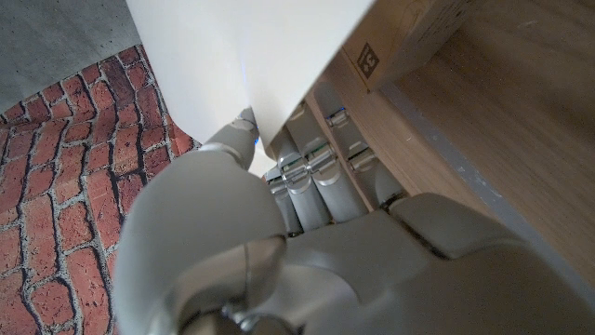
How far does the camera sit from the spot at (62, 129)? The spot at (62, 129) sits 61.7 cm from the camera.
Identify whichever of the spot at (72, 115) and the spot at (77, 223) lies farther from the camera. Of the spot at (72, 115) and the spot at (77, 223), the one with the larger depth is the spot at (72, 115).
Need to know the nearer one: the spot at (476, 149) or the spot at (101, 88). Of the spot at (476, 149) and the spot at (101, 88), the one in front from the camera's view is the spot at (476, 149).
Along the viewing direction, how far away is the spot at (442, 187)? Measured from the camera, the spot at (442, 187) is 23.2 cm away.
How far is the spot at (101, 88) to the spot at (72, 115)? Between the spot at (101, 88) and the spot at (72, 115), the distance is 11.8 cm.
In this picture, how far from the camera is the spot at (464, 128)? The distance between the lens and the spot at (464, 128) is 18.2 cm.
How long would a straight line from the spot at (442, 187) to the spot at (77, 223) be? The actual distance between the spot at (442, 187) and the spot at (77, 223) is close to 69.9 cm.
